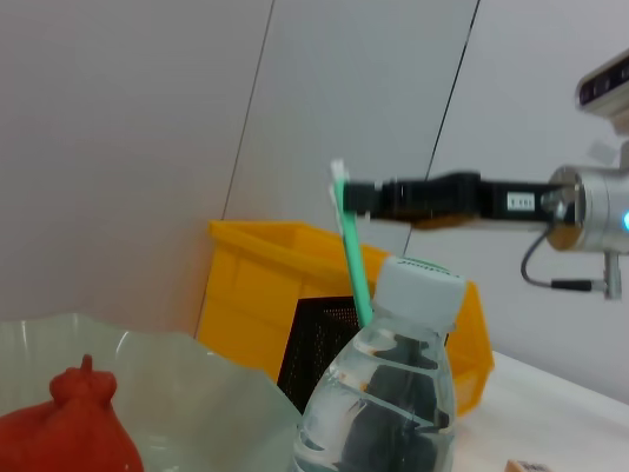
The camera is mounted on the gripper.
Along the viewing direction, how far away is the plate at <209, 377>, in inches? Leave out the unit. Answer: 18.4
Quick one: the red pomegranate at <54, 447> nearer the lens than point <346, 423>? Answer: No
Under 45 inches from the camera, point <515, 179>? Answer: Yes
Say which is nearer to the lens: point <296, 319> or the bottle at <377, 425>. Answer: bottle at <377, 425>
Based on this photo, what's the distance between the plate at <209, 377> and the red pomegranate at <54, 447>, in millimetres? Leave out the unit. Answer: 165
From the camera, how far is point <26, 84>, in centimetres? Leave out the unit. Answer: 42.1
